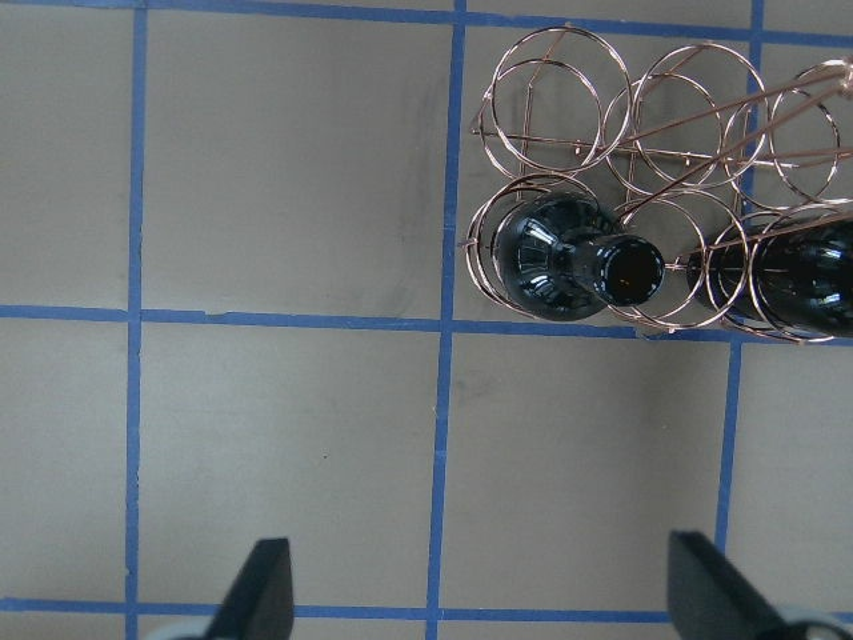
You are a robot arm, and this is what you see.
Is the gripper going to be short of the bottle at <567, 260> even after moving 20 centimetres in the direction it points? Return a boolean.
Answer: False
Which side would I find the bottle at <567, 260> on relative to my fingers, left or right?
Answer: Right
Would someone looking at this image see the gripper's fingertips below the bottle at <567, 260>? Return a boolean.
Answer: True
